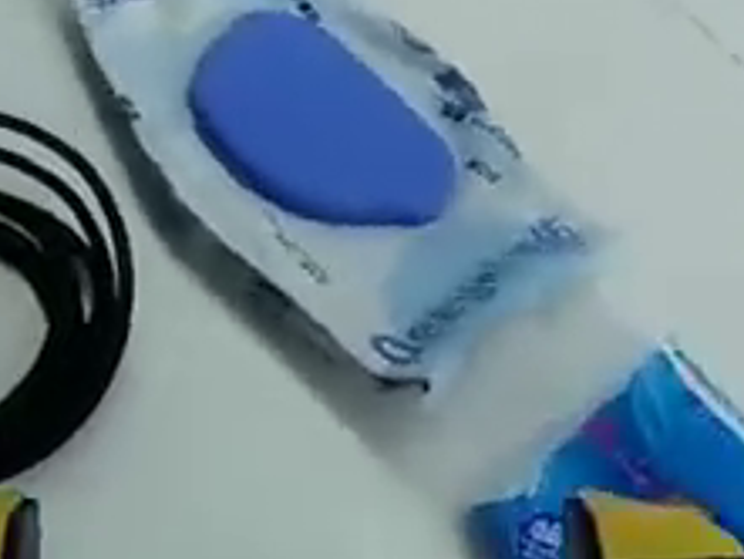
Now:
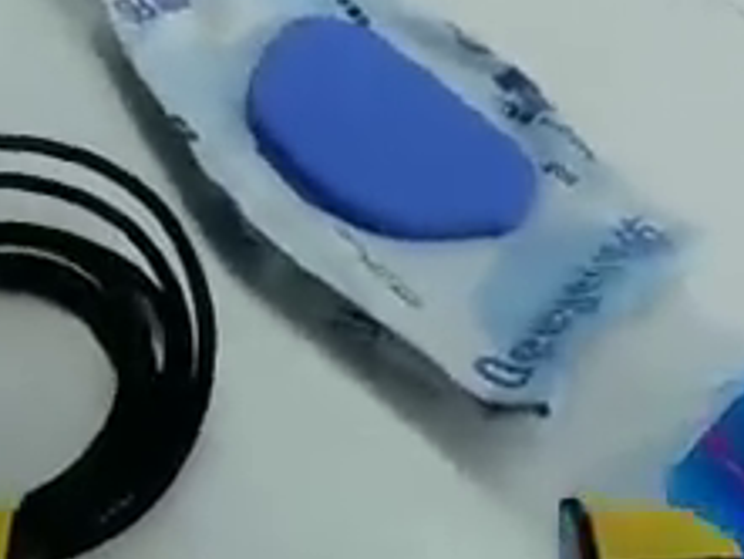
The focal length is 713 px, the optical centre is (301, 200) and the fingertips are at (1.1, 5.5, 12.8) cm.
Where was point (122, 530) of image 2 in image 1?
[40, 461]
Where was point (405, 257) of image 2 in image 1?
[321, 239]
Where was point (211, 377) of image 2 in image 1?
[127, 329]
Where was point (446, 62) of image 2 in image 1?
[388, 59]
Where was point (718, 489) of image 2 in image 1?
[607, 480]
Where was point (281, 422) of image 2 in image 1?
[192, 380]
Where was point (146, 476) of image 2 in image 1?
[64, 414]
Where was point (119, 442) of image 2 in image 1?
[44, 384]
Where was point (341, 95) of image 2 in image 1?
[283, 86]
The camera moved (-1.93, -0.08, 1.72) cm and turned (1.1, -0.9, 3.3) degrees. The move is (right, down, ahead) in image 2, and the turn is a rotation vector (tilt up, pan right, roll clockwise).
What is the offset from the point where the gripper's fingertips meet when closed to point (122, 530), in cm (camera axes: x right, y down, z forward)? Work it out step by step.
Same point in image 1: (40, 461)
Lens distortion: too large to triangulate
Depth ≈ 13.9 cm
Right of the camera ≈ -3.9 cm
Down from the camera ≈ 7.1 cm
Offset = (right, down, depth) − fingertips = (-3.9, 7.1, 13.9) − (1.1, 5.5, 12.8) = (-5.0, 1.6, 1.1) cm
Between the fingers? maybe
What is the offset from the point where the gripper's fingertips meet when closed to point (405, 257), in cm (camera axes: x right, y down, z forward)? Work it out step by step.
Same point in image 1: (321, 239)
Lens distortion: small
Without the rotation = (321, 239) rotated by (-1.1, 0.9, -3.3) degrees = (335, 251)
Disparity in x = 335 − 405 = -70 px
Pixels from centre = 335 − 301 = 34 px
Depth = (focal length × move right − pixels from centre × move ahead) / disparity = (713 × (-1.93) − 34 × 1.72) / (-70) = (-1376.09 − 58.48) / (-70) = -1434.57 / (-70) = 20.5 cm
Right of the camera = (x − centre x) × depth / focal length = (405 − 301) × 20.5 / 713 = 3.0 cm
Down from the camera = (y − centre y) × depth / focal length = (257 − 200) × 20.5 / 713 = 1.6 cm
Offset = (right, down, depth) − fingertips = (3.0, 1.6, 20.5) − (1.1, 5.5, 12.8) = (1.9, -3.9, 7.7) cm
Between the fingers? no
